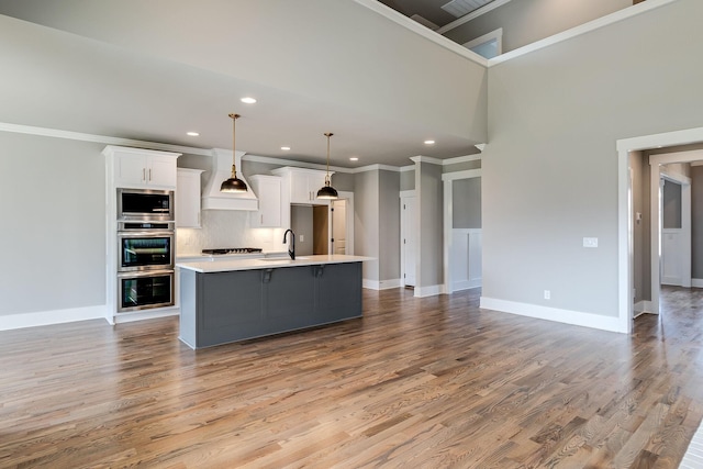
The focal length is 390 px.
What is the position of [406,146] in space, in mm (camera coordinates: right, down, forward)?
(927, -1468, 6543)

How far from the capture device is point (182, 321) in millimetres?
4590

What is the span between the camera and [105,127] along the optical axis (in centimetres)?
525

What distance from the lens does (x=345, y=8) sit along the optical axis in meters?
4.18

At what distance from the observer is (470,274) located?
859cm

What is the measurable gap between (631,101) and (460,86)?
2119 mm

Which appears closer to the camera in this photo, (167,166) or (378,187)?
(167,166)

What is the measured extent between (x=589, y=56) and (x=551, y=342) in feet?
12.2

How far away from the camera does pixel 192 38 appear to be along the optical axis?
3.33m

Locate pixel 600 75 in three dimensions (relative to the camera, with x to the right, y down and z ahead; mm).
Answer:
(3221, -2062, 5070)

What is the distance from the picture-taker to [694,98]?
14.4 feet

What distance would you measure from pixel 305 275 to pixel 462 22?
614cm

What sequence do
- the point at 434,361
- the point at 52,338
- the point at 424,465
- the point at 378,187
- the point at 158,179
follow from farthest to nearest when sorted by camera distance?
the point at 378,187 → the point at 158,179 → the point at 52,338 → the point at 434,361 → the point at 424,465

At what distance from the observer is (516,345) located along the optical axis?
438 cm

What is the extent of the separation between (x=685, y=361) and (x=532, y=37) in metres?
5.55

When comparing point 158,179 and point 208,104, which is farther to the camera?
point 158,179

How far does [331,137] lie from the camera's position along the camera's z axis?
5.92 meters

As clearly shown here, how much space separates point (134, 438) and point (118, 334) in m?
2.91

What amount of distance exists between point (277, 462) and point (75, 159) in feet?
17.7

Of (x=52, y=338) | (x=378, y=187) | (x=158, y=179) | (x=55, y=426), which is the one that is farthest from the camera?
(x=378, y=187)

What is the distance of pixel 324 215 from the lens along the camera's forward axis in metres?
8.25

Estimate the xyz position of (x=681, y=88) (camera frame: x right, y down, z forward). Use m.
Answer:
(3.77, -1.67, 4.47)
